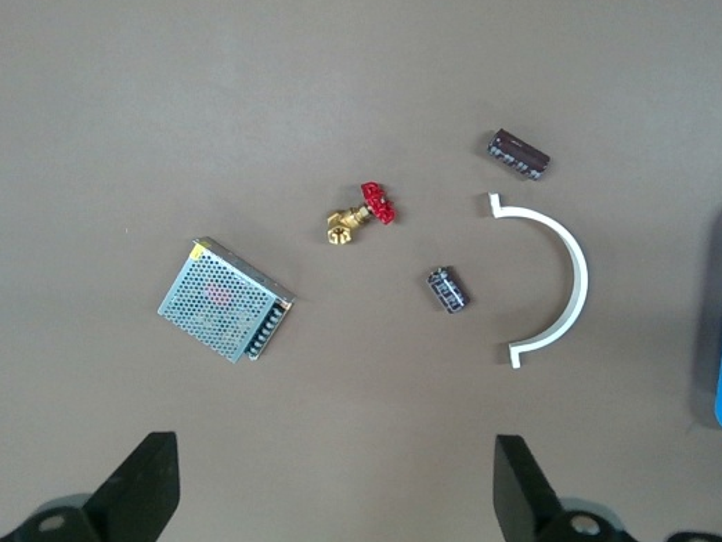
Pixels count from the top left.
Seen from the camera, the surface at (606,268) lies at a depth of 59 centimetres.
The surface at (570,192) is at a depth of 58 centimetres.
Along the camera's viewing axis, the surface at (613,122) is 56 centimetres out.
